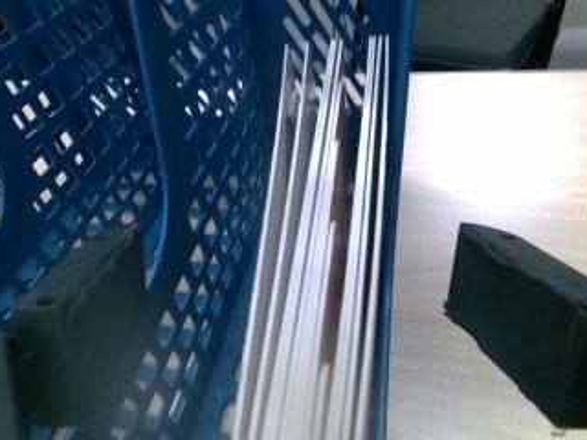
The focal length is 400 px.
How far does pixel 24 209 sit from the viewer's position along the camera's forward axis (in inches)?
7.04

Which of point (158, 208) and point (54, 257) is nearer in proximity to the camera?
point (54, 257)

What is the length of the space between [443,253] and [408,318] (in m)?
0.052

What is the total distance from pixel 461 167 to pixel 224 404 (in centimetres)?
23.2

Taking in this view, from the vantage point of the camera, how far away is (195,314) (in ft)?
0.625

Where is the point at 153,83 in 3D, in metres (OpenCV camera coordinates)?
(-0.048, -0.047, 0.134)

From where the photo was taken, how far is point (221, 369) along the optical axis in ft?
0.687

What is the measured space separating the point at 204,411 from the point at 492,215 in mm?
212

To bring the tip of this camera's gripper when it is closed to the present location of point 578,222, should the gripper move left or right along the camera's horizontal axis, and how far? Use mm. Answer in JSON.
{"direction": "right", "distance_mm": 175}

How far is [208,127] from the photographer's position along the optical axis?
0.583 ft

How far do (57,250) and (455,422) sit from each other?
21.4cm

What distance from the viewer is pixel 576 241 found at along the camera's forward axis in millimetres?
249

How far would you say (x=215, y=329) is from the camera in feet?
0.694

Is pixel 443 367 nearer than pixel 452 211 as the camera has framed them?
Yes

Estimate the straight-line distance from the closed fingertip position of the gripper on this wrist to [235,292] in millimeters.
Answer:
133

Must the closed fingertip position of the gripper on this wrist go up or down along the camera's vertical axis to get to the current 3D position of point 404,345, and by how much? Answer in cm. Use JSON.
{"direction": "down", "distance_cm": 5.9}

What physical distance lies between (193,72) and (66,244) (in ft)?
0.398

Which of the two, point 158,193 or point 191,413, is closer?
point 191,413

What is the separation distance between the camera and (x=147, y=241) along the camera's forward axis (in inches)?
10.84

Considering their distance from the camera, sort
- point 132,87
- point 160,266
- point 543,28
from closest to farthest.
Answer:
1. point 160,266
2. point 132,87
3. point 543,28

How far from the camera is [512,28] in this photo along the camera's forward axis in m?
1.048

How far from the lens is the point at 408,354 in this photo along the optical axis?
20.8 centimetres

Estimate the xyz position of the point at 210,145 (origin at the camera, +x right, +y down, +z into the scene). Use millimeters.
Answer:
(-39, -34, 182)

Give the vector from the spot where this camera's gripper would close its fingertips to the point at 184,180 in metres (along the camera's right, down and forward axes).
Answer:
(-0.045, -0.023, 0.048)

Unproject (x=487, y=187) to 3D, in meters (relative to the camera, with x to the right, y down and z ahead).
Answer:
(0.134, -0.022, 0.287)

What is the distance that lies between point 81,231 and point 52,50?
96mm

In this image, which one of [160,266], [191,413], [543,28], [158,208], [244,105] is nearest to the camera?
[160,266]
